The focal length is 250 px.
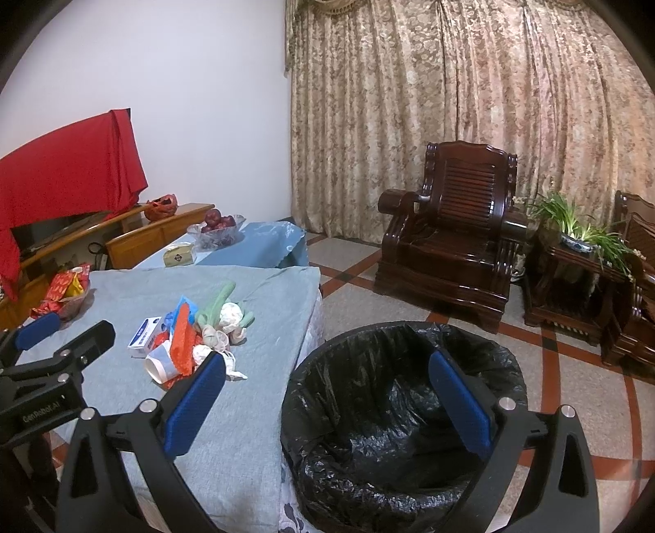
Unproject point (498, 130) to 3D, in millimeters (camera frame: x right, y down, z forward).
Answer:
(1258, -1099, 1285)

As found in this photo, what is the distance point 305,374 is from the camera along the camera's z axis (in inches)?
13.57

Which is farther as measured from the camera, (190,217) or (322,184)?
(322,184)

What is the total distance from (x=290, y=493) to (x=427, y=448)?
0.248 meters

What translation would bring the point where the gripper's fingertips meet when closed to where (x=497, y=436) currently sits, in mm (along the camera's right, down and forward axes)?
(51, 12, -77)

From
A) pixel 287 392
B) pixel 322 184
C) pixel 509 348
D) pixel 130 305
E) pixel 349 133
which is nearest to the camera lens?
pixel 287 392

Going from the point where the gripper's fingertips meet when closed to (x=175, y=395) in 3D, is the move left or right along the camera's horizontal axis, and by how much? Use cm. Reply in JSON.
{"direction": "left", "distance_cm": 5.8}

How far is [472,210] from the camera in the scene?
1.505m

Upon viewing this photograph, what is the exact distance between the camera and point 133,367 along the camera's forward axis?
0.368 m

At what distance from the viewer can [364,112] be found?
192.1cm

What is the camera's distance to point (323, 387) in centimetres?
35.9

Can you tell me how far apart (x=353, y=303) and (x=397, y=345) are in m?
1.037

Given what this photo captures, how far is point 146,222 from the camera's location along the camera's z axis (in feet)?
4.414

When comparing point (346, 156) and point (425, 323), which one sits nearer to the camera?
point (425, 323)

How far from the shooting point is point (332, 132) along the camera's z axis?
217.0 centimetres

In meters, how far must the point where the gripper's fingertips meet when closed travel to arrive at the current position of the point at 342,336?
0.303

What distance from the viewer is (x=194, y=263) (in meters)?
0.824

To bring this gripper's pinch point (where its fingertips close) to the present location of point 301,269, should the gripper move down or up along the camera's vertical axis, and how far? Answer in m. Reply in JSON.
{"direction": "up", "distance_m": 0.065}

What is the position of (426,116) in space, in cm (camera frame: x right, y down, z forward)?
(78.4, -129.4, 158.3)

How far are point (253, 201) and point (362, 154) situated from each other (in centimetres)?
116.5

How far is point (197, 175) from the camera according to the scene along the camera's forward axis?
1800mm

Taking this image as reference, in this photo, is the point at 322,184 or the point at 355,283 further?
the point at 322,184

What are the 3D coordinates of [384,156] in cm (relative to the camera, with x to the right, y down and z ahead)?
(50.5, -109.9, 201.0)

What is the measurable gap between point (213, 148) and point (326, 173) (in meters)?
1.128

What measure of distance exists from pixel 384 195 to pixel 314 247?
112.3cm

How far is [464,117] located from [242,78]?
2023 mm

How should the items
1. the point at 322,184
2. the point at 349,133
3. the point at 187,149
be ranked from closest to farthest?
1. the point at 187,149
2. the point at 349,133
3. the point at 322,184
